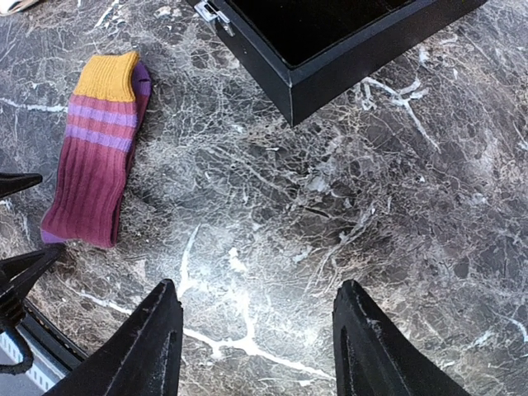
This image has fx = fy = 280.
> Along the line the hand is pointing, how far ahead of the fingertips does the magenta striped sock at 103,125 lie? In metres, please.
0.145 m
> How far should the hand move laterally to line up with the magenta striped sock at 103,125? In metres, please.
0.124 m left
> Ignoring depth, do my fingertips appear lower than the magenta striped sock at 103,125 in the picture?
yes
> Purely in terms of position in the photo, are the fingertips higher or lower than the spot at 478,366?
higher
